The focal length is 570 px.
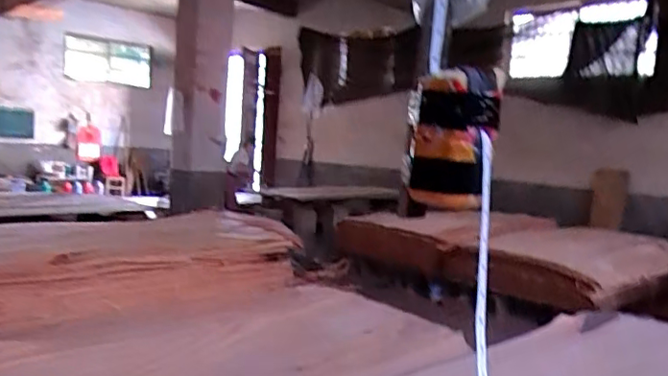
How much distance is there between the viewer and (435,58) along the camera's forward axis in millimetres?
803

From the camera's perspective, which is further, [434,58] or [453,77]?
[434,58]

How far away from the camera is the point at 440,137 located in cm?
65.3

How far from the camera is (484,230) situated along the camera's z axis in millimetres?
679

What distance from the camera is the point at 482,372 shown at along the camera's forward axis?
0.68 meters

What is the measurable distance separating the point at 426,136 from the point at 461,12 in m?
0.20

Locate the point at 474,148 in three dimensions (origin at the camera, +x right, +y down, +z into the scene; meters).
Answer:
(0.160, -0.045, 0.653)

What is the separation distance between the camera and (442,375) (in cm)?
178.8

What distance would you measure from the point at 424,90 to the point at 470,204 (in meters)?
0.15

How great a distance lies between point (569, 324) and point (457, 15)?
1895 millimetres

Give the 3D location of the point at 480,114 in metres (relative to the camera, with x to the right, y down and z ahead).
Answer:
(0.171, -0.086, 0.670)

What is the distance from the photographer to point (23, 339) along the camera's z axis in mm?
2349

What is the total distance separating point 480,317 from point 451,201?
149 mm

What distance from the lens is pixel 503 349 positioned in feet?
6.47

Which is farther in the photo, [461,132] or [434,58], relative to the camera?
[434,58]

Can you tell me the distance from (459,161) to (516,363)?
137.7 centimetres

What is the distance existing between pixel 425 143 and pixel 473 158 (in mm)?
58

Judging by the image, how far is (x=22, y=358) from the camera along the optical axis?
89.47 inches

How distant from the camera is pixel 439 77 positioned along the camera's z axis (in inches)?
25.38

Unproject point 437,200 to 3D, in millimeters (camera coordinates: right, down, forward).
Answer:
(122, 15, 678)
